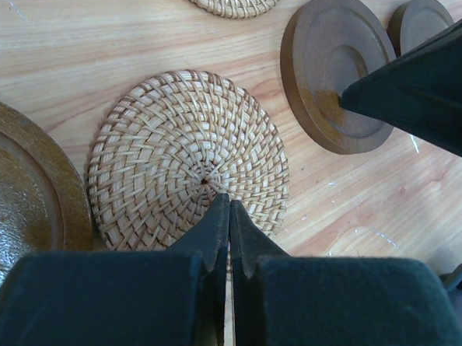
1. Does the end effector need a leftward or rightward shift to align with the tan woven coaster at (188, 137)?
left
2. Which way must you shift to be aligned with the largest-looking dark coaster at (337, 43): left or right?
right
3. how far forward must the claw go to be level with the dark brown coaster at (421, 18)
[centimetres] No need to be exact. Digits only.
18
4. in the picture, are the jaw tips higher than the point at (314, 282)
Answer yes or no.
Yes
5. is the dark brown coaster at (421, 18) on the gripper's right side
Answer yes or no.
Yes
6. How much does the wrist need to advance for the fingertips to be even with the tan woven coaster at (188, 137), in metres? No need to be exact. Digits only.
0.02
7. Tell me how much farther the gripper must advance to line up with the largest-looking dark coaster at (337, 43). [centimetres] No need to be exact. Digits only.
11
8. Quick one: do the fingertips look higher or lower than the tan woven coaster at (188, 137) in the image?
Lower
